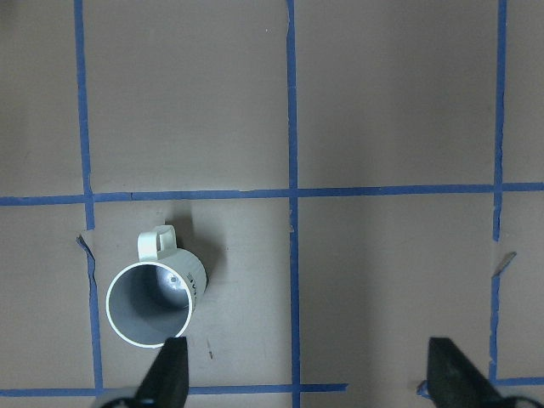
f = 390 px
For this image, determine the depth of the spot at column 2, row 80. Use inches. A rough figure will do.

It's about 18 in away.

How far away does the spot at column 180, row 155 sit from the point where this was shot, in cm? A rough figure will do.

Somewhere near 46 cm.

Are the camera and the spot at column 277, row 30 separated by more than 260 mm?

Yes.

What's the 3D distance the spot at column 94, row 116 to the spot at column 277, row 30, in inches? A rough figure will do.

Estimated: 9 in.

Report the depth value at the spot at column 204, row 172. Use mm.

About 461 mm from the camera.

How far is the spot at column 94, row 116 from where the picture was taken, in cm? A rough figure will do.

46 cm or so.

